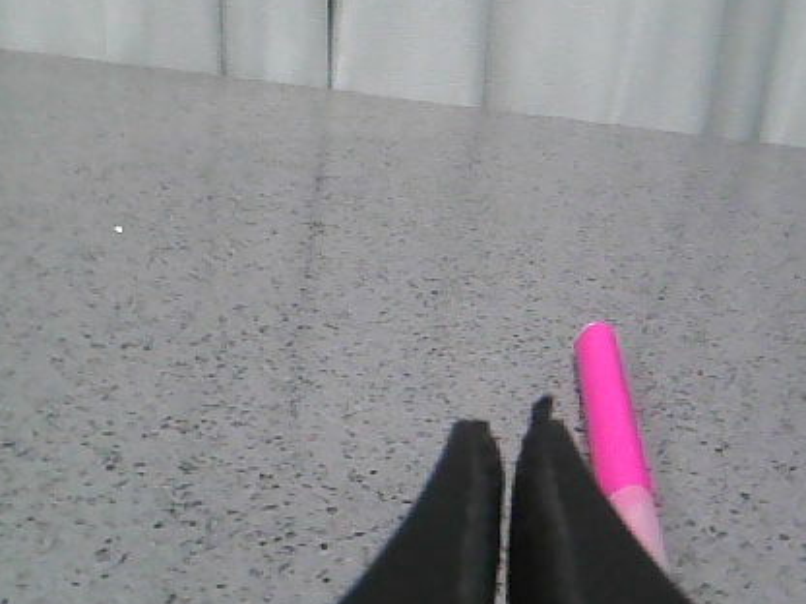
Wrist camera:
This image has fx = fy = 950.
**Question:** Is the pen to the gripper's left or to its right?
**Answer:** right

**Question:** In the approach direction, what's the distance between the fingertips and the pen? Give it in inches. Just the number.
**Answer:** 5.0

